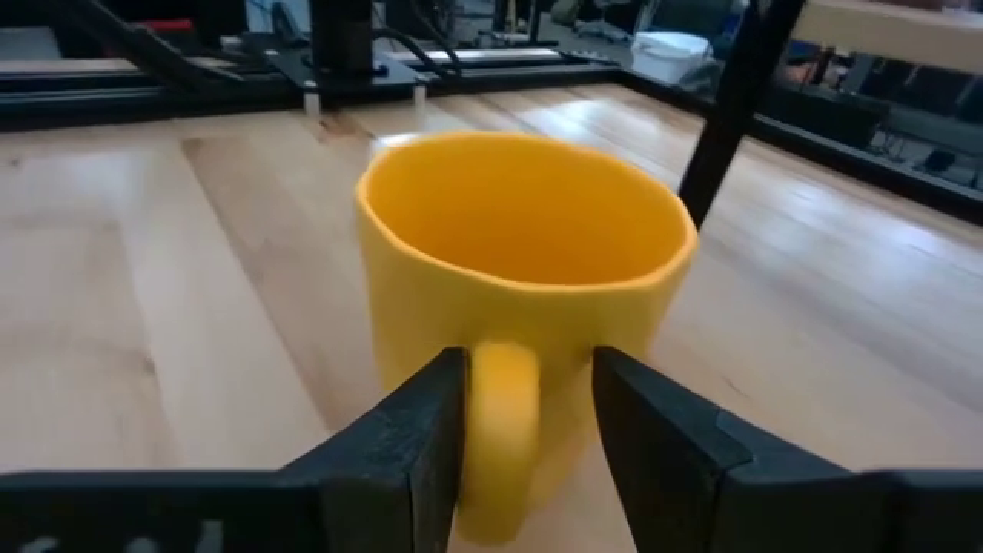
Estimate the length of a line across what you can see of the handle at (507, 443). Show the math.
Real size: about 1.3 cm
Opposite edges: (465, 440), (537, 446)
Size in pixels = sqrt((537 - 465)^2 + (446 - 440)^2) = 72 px
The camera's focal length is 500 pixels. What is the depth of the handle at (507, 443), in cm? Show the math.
Distance from the camera = focal length * real size / size in pixels = 500 * 1.3 / 72 = 9.0 cm
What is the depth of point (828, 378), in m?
0.236
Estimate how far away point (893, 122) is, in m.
2.232
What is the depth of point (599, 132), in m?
0.499
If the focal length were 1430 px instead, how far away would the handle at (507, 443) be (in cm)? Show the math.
Distance from the camera = focal length * real size / size in pixels = 1430 * 1.3 / 72 = 25.8 cm
